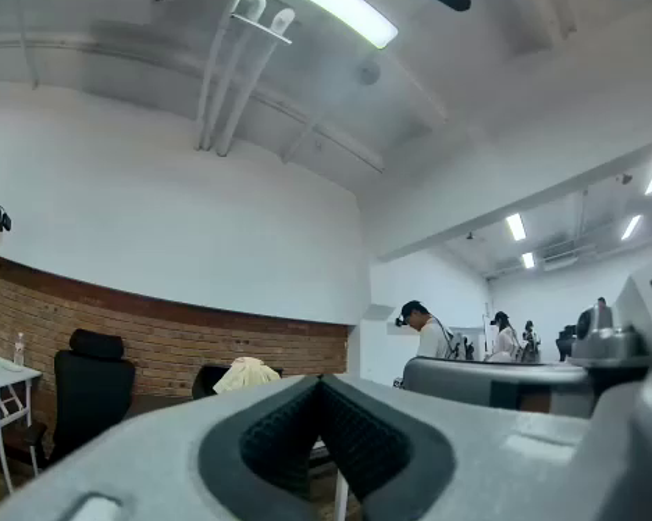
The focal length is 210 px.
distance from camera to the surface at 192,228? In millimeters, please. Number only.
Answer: 1492
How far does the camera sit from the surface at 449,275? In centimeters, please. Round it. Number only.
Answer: 406
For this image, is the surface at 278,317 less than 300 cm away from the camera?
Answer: Yes.
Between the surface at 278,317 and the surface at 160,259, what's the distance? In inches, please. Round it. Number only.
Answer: 41
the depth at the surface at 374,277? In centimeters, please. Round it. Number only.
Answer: 223
